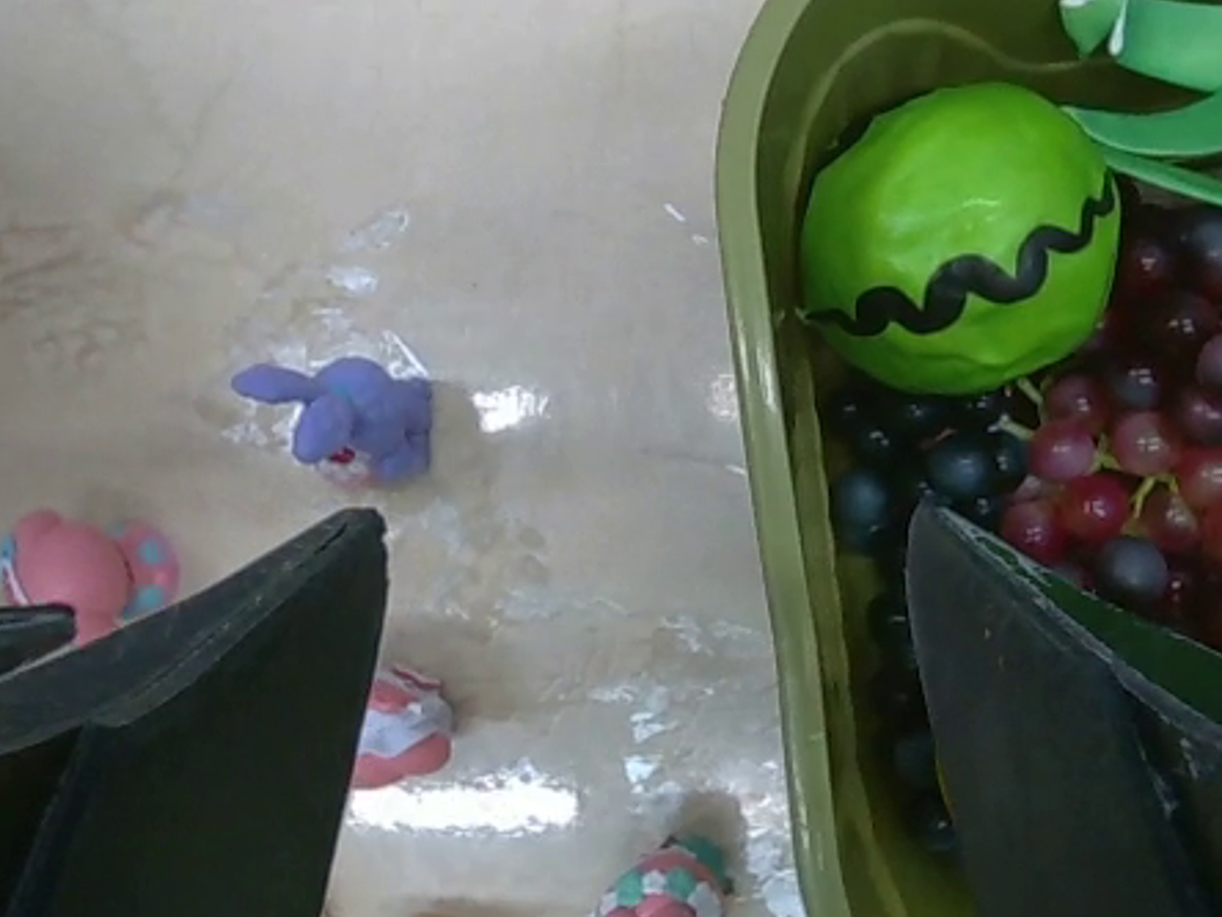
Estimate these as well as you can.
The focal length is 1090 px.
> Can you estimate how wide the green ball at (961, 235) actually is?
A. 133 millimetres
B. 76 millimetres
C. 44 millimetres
B
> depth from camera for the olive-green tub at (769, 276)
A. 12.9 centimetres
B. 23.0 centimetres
B
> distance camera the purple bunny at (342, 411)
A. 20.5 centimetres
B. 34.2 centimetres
B
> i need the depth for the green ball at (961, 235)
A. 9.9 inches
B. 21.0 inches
A
